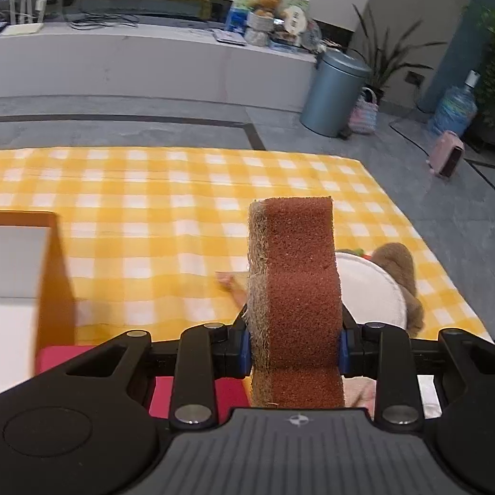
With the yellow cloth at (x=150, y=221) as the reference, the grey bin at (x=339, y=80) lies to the right in the picture.
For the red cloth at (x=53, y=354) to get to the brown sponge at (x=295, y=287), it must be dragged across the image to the right.
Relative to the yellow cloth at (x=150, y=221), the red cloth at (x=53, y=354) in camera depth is closer.
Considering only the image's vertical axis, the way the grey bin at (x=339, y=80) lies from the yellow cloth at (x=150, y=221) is up.
